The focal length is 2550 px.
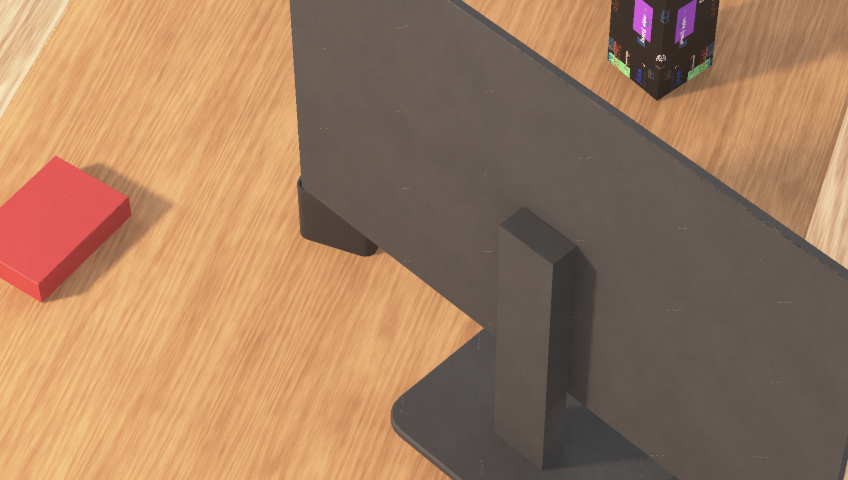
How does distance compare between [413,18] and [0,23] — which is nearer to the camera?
[413,18]

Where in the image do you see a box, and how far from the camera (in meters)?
[56, 226], 2.244 meters

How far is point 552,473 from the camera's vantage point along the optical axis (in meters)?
2.096

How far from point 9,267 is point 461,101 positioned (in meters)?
0.514

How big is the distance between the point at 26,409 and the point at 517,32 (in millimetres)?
611

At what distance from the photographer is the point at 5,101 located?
3.398 m

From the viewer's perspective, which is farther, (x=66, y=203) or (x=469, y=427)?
(x=66, y=203)

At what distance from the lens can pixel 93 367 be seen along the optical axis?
7.150ft

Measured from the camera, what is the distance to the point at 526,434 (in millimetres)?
2081

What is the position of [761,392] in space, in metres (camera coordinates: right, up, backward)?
(0.242, -0.109, -1.829)

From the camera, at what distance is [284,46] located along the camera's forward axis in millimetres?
2418

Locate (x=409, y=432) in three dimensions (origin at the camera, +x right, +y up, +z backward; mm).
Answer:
(-12, -160, -2122)

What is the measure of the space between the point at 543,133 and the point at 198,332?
482mm

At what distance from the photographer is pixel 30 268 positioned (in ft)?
7.266

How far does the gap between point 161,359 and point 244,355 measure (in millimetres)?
71

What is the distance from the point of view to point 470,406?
7.018ft

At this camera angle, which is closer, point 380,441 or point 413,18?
point 413,18

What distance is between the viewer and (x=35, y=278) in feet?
7.242
